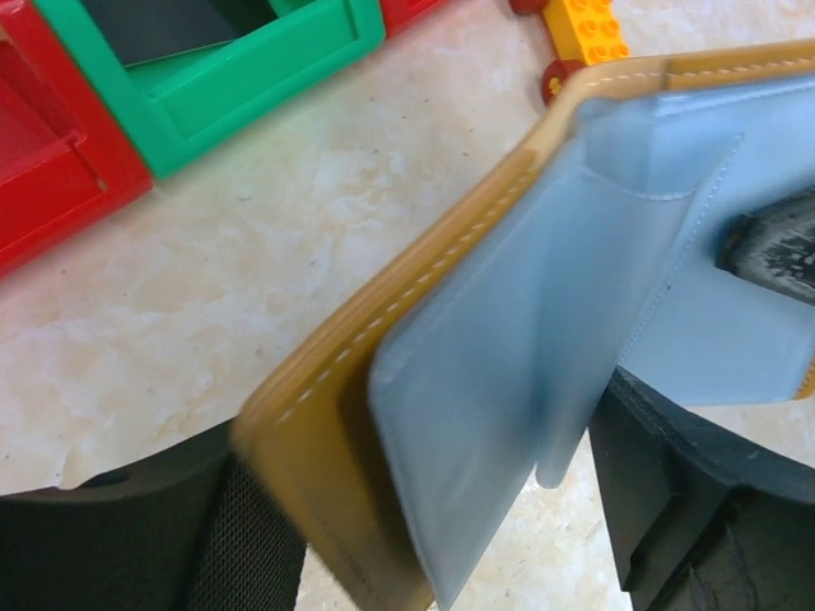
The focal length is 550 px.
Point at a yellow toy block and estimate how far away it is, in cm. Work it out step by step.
Location: (582, 24)
Edge pixels: (549, 32), (619, 32)
Apparent span = 619 − 549 = 70 px
Physical span ≈ 3.9 cm
Depth = focal length × physical span ÷ apparent span = 550 × 3.9 ÷ 70 = 30.6 cm
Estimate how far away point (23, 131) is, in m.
0.212
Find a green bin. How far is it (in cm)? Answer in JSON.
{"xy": [185, 98], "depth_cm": 19.7}
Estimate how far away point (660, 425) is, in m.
0.101
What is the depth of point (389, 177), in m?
0.271
